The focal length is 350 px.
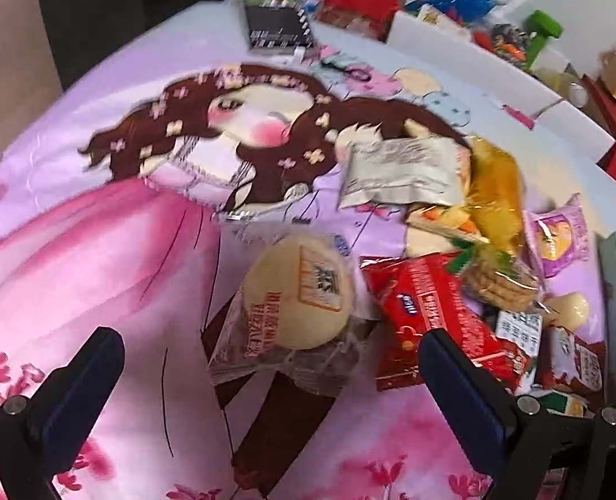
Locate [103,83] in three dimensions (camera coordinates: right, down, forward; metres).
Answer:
(-0.184, -0.152, 0.252)

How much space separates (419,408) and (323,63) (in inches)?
13.00

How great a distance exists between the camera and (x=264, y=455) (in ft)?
0.507

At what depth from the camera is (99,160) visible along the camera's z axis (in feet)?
0.716

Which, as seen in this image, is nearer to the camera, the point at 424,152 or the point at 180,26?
the point at 424,152

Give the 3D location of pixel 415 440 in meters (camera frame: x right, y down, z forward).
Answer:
(0.064, 0.108, 0.171)

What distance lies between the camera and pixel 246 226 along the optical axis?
217mm

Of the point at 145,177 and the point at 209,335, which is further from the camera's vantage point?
the point at 145,177

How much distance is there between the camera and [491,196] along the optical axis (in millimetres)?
231

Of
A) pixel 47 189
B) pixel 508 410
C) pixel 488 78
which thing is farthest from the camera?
pixel 488 78

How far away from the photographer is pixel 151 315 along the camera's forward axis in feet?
0.579

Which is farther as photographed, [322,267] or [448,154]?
[448,154]

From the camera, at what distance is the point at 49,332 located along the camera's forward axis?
15.6cm

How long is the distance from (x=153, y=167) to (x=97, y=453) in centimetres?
18.8

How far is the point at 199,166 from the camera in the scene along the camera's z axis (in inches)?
9.16

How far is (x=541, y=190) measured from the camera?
306mm

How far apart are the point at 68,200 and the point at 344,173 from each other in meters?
0.199

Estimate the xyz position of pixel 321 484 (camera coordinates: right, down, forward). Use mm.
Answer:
(10, 122, 152)

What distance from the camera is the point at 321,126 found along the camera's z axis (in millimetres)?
268

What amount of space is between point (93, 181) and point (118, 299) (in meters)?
0.094

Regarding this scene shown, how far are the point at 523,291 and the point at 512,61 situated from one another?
577 mm

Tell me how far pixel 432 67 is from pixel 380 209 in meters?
0.271

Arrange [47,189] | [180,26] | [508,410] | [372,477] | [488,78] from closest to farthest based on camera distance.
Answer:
[508,410] < [372,477] < [47,189] < [180,26] < [488,78]
